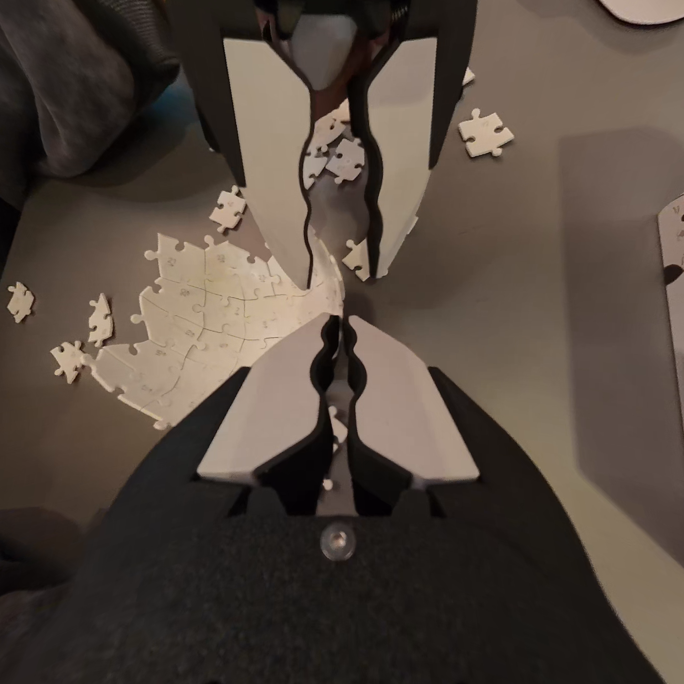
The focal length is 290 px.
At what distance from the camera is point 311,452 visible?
0.225 ft

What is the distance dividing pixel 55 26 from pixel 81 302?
7.50 inches

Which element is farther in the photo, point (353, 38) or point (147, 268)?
point (147, 268)

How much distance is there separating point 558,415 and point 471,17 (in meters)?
0.18

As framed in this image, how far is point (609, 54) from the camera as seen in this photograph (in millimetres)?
190

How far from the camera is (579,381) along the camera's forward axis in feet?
0.53

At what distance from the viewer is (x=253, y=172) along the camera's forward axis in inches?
4.28

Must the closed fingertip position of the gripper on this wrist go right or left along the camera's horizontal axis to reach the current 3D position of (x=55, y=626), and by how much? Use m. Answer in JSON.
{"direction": "left", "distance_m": 0.042}

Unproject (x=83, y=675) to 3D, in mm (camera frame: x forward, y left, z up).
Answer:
(36, 33, -42)

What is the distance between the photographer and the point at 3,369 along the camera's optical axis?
268 millimetres

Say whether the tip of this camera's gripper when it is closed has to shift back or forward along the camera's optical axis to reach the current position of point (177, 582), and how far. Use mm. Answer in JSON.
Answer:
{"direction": "back", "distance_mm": 99}

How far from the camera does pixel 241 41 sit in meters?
0.09

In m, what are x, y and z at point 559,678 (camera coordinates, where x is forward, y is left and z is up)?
(0.037, -0.028, -0.043)

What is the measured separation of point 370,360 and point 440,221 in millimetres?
146

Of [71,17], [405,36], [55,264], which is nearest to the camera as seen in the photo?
[405,36]

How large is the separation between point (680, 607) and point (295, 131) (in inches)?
10.51

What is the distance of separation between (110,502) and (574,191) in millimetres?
386

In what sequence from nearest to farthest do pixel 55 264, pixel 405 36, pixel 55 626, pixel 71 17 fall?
pixel 55 626
pixel 405 36
pixel 71 17
pixel 55 264

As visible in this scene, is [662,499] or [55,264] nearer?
[662,499]

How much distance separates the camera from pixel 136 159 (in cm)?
27.9

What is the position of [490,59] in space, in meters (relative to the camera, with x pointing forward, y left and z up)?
(0.210, -0.108, 0.207)

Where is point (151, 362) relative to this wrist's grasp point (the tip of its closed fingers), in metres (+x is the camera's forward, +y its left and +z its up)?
(0.025, 0.111, -0.023)

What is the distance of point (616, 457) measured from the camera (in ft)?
0.49

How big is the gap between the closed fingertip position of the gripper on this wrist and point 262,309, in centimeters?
8.0

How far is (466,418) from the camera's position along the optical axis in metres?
0.08

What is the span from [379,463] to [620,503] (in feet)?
0.54
